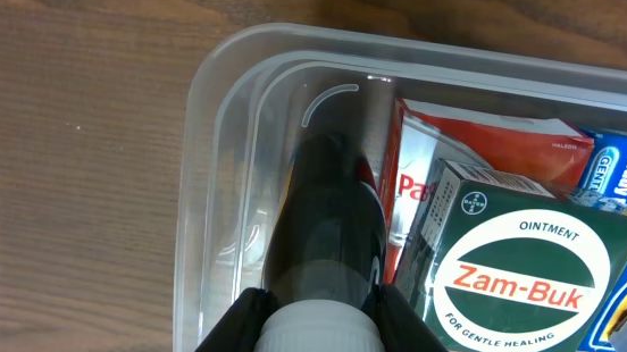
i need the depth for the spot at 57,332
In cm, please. 22.2
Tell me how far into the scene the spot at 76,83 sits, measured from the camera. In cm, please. 17.3
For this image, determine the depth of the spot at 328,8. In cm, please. 15.8
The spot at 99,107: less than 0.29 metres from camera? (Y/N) Y
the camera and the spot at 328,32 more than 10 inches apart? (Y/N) N
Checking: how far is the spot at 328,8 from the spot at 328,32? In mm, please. 10
